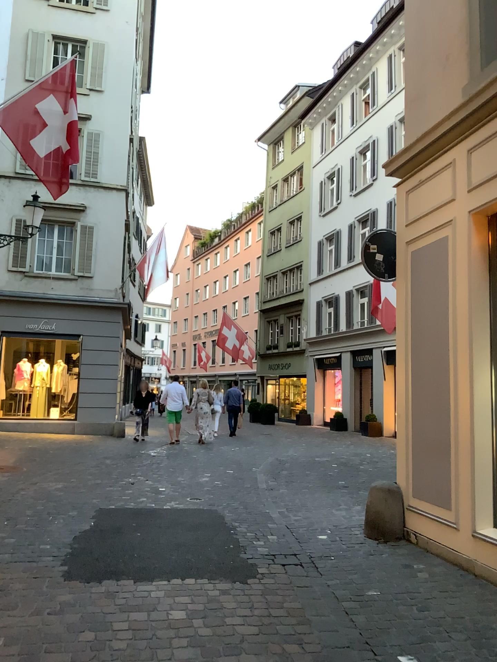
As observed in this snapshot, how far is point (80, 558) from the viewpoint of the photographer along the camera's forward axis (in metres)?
4.11

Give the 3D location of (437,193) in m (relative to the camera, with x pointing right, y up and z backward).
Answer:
(1.69, 1.15, -4.89)

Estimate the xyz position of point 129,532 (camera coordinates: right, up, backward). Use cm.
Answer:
(-102, -180, -475)

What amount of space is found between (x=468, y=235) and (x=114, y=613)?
3.72m

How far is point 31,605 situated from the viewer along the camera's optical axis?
10.7ft

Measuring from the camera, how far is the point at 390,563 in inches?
164

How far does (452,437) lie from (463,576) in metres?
1.01

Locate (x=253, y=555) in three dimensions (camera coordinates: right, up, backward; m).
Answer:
(0.05, -1.81, -4.28)

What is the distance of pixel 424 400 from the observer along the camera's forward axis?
4.87 meters

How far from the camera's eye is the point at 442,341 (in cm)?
458

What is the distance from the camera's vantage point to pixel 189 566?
4027 mm

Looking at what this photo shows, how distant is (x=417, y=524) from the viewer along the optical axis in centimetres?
473

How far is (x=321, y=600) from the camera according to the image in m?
3.54

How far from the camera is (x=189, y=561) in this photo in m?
4.13
